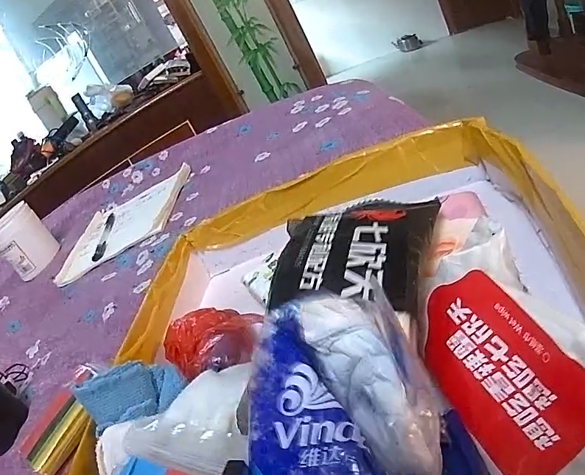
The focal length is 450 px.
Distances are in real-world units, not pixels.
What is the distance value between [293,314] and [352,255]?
5.1 centimetres

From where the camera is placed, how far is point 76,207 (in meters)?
0.758

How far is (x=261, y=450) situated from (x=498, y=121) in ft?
7.994

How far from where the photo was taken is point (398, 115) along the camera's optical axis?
47.2 centimetres

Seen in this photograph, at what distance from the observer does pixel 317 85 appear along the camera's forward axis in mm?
1346

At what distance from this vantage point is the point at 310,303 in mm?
118

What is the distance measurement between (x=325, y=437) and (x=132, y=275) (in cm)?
37.7

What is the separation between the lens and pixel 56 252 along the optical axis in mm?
665

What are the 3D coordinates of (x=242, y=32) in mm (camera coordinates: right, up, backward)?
(-160, 651, -1313)

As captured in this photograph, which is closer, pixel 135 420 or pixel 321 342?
pixel 321 342

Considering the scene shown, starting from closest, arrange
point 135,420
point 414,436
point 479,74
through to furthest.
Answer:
1. point 414,436
2. point 135,420
3. point 479,74

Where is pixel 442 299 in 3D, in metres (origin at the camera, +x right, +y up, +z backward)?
(0.051, -0.020, -0.147)

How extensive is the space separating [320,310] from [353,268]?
0.044 m

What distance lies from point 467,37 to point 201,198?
4445 millimetres

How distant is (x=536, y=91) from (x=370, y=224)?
273.1 centimetres

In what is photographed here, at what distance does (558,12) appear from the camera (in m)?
2.479

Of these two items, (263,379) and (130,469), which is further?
(130,469)

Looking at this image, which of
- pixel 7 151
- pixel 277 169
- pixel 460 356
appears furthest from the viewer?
pixel 7 151

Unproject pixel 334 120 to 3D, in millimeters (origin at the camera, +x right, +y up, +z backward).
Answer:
(48, 143, -534)

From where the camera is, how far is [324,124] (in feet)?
1.781

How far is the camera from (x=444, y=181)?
279mm

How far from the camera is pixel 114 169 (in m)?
1.284

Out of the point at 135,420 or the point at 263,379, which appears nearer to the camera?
the point at 263,379
